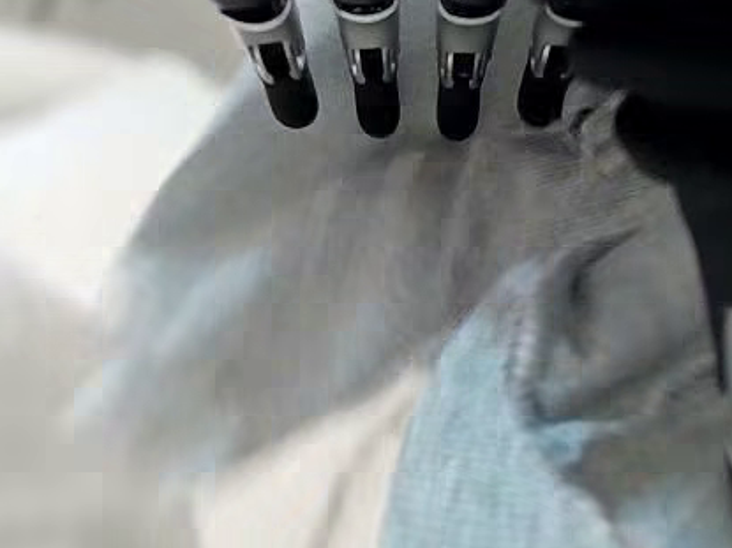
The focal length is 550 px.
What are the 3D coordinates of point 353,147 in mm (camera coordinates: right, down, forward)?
(-4, -50, 216)

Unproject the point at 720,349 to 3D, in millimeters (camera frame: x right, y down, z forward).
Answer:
(51, 11, 73)

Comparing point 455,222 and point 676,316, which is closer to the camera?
point 676,316

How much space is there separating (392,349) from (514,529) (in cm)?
7.3

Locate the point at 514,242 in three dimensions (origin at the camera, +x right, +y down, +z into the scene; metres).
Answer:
(0.050, -0.011, 0.180)

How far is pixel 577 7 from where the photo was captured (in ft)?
0.184

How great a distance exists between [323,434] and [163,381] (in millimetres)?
77

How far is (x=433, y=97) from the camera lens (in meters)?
0.201

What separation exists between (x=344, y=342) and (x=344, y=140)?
0.256 ft

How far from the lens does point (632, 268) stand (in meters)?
0.155

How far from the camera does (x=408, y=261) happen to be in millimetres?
201

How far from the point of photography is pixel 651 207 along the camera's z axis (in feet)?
0.516

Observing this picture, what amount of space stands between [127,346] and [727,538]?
0.759 ft

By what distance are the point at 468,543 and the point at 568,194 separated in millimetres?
111

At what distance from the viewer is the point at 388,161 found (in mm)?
211

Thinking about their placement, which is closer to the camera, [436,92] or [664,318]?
[664,318]

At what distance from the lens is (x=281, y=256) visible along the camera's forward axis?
214mm

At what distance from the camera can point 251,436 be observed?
0.777 feet

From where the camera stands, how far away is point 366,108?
0.190 metres

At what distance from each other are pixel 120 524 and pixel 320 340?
16.4 centimetres

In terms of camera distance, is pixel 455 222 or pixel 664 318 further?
pixel 455 222

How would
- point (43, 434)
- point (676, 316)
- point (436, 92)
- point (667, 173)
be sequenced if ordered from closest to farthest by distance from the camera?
1. point (667, 173)
2. point (676, 316)
3. point (436, 92)
4. point (43, 434)

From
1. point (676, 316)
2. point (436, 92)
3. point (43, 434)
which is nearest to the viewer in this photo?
point (676, 316)
